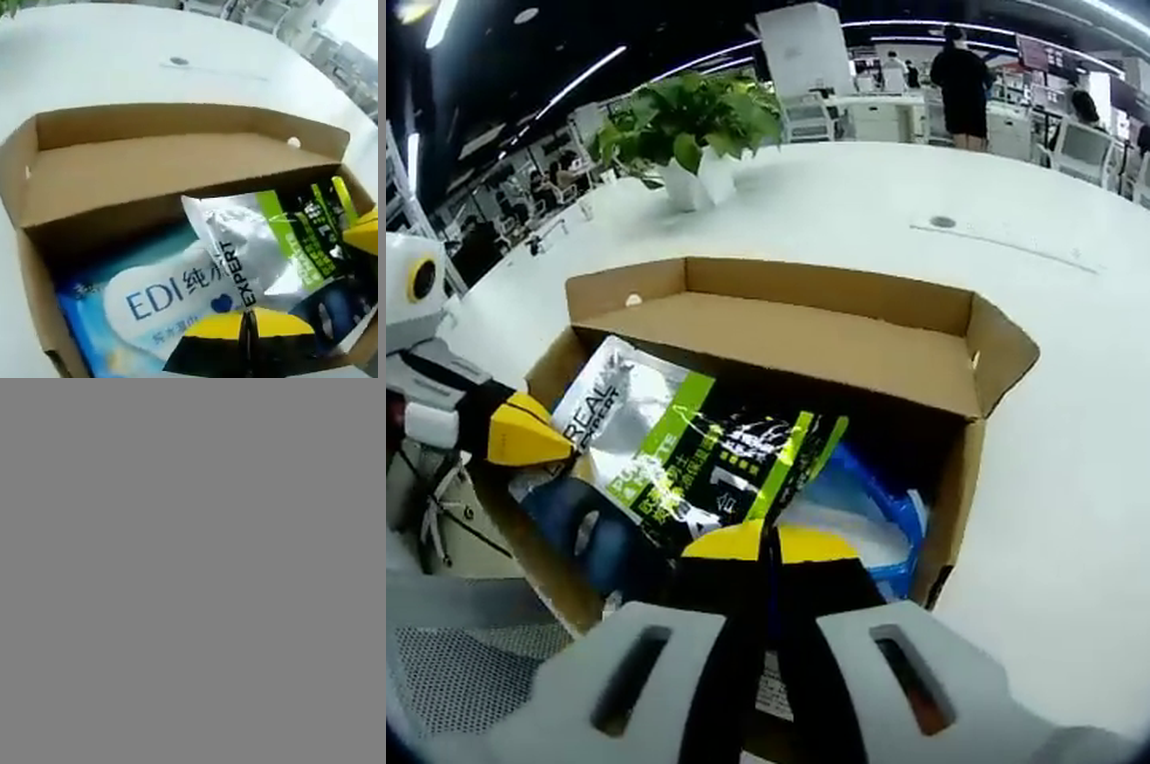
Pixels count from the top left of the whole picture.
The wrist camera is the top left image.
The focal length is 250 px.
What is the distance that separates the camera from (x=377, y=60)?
3.139 metres

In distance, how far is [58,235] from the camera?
0.127m

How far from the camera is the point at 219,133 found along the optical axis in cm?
32.1

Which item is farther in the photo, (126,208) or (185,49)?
(185,49)

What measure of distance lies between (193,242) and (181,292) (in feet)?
0.123

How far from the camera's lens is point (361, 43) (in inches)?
128.58

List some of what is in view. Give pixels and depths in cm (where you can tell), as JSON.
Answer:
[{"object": "blue wet-wipe pack", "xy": [159, 296], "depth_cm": 15.4}, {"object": "open cardboard shoe box", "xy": [136, 173]}]

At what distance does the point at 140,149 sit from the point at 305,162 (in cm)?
15.9

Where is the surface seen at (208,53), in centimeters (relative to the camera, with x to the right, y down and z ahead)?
(3.3, -34.7, 56.6)

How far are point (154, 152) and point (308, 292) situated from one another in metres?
0.171

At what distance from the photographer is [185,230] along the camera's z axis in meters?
0.181

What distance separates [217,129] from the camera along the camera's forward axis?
323mm

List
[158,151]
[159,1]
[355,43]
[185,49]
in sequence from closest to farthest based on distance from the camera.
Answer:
[158,151], [185,49], [159,1], [355,43]

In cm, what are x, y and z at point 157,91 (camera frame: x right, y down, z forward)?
(-5.8, -15.7, 38.2)

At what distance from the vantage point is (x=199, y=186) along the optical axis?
0.158 m

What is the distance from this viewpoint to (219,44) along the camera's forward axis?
2.097ft

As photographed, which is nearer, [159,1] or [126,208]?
[126,208]

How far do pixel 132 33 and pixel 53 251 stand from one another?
60.5 cm
